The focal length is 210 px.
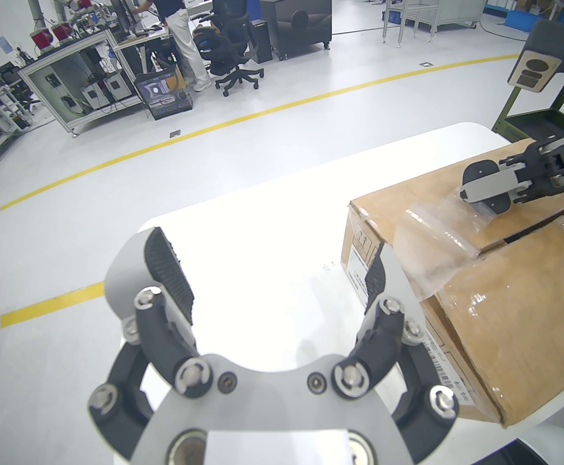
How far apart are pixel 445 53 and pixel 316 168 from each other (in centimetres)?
347.0

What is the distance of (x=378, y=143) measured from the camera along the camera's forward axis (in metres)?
1.538

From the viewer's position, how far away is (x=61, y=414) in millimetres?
835

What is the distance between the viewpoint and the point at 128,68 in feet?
7.350

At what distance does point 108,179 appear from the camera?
71.47 inches

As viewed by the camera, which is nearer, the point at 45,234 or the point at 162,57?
the point at 45,234

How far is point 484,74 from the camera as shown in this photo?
1.980 metres

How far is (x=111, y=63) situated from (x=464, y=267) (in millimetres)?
3782

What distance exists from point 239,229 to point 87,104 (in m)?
3.413

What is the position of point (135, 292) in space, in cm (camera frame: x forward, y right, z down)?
(8.7, -5.8, 2.4)

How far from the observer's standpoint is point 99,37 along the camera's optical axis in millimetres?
2020

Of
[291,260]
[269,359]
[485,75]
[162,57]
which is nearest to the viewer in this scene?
[269,359]

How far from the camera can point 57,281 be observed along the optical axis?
1.250 meters

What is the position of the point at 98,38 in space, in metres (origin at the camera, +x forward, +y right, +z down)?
(2.022, -1.893, -2.131)

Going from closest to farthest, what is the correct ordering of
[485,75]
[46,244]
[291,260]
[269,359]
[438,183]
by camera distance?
[438,183] → [269,359] → [291,260] → [46,244] → [485,75]

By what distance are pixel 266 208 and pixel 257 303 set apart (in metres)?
0.229

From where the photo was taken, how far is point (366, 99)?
1937mm

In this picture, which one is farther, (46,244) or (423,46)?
(423,46)

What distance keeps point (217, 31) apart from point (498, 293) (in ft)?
10.257

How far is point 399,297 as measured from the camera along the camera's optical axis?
89mm

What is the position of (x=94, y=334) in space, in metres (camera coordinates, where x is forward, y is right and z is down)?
(1.031, -0.928, 0.517)

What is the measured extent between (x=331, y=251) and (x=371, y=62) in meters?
3.157

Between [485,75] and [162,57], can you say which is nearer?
[485,75]
